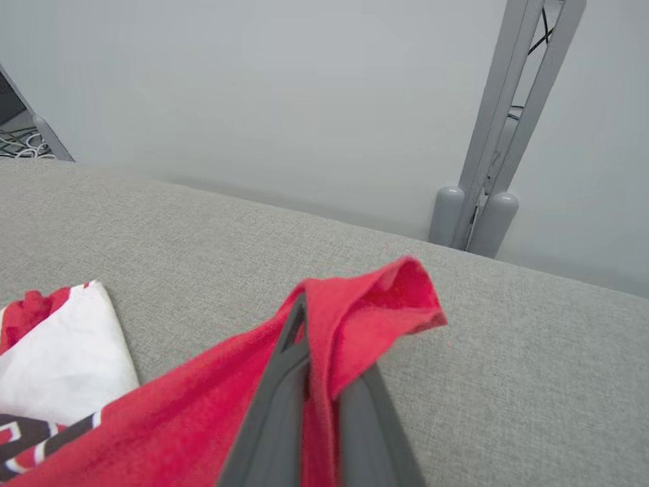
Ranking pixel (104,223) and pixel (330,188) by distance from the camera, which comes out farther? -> pixel (330,188)
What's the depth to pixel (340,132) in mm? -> 502
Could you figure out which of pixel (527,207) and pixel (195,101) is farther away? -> pixel (195,101)
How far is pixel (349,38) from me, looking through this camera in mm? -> 416
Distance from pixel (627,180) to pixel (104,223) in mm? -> 574
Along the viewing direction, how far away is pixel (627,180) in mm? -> 395
